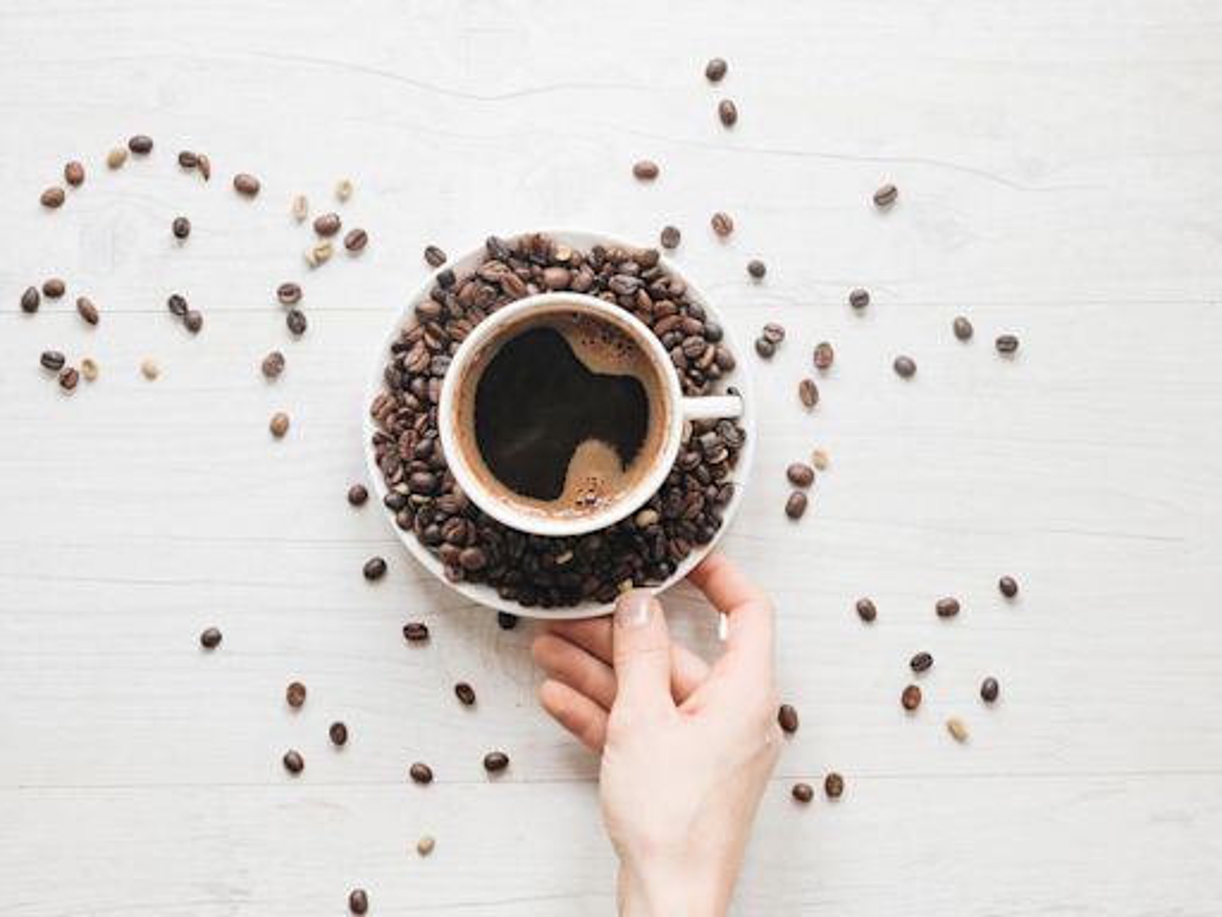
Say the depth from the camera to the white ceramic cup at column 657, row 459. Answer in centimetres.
It's about 76.2 cm away.
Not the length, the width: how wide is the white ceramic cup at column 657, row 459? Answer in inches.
Best guess: 3.5 in.
